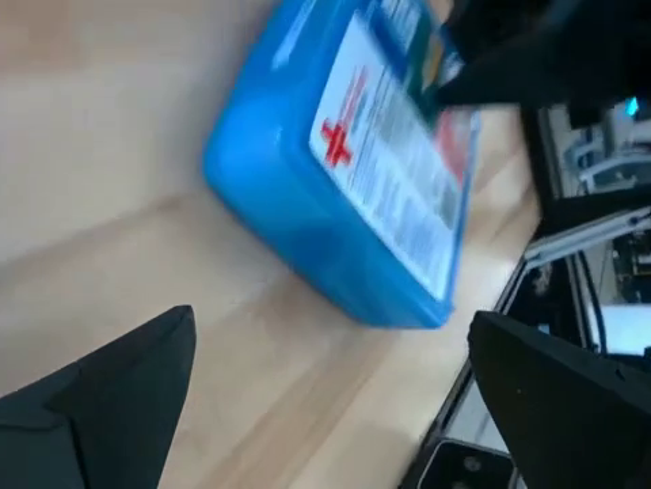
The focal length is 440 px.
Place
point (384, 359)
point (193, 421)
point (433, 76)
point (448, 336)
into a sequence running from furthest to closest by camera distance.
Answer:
point (448, 336)
point (384, 359)
point (433, 76)
point (193, 421)

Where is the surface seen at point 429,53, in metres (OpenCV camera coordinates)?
(0.052, -0.097, 0.228)

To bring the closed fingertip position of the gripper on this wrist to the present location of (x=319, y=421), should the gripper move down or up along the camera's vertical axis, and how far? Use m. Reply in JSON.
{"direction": "down", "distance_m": 0.062}

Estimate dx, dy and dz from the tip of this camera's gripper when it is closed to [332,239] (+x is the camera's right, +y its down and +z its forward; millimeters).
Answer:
(1, -22, 57)

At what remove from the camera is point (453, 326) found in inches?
13.45

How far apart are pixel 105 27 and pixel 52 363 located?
0.103 metres

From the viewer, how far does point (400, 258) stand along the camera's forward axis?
17.9 centimetres

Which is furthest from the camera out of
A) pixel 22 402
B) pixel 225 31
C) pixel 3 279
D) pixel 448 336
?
pixel 448 336

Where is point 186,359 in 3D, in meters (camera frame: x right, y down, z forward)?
(-0.031, 0.026, 0.095)

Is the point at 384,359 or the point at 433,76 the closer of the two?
the point at 433,76

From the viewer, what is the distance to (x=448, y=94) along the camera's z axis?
0.745ft

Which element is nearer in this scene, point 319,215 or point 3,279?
point 3,279

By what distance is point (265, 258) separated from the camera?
0.183m

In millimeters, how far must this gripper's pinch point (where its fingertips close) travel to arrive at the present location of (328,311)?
106

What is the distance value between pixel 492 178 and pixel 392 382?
0.275 meters

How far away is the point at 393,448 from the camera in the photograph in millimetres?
254

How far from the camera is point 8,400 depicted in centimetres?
5.8

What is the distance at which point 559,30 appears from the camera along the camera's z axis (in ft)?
0.689

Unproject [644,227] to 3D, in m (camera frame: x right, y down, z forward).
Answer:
(0.361, -0.019, 0.522)

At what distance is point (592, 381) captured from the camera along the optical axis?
7.1 centimetres

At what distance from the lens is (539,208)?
0.593 m

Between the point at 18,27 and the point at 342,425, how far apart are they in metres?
0.203

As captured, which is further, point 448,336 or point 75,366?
point 448,336

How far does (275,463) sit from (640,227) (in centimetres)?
52.3

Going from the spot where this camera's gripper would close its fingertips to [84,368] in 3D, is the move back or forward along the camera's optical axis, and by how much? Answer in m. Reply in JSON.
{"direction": "back", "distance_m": 0.041}

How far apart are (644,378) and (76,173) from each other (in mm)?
140

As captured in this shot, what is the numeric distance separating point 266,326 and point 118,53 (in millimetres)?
113
